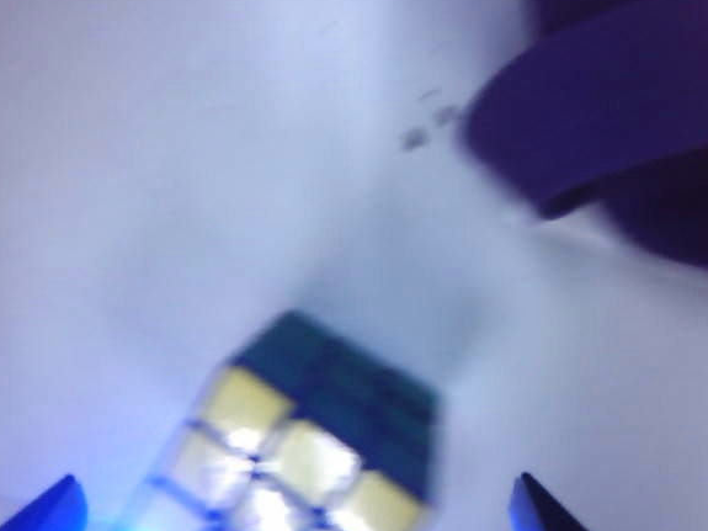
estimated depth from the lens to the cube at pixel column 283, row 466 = 5 in
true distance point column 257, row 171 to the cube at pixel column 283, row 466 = 4 in
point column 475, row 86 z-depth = 7 in
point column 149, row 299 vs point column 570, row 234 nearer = point column 570, row 234
